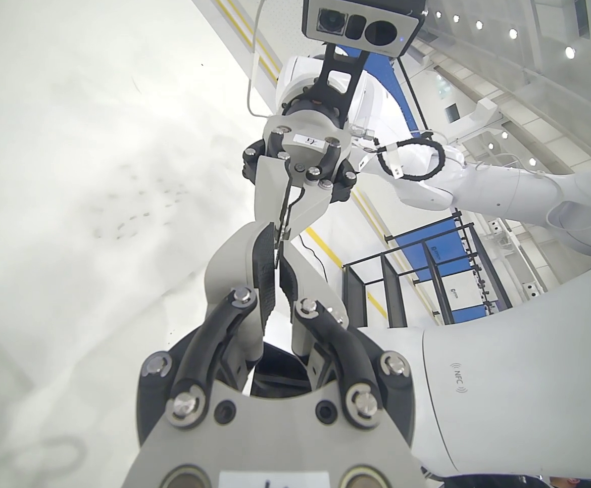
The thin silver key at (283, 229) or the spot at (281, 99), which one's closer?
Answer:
thin silver key at (283, 229)
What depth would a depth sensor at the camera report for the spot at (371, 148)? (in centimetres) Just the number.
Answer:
26.0
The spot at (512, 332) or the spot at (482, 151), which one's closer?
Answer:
spot at (512, 332)
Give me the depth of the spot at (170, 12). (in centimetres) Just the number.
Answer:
37.5
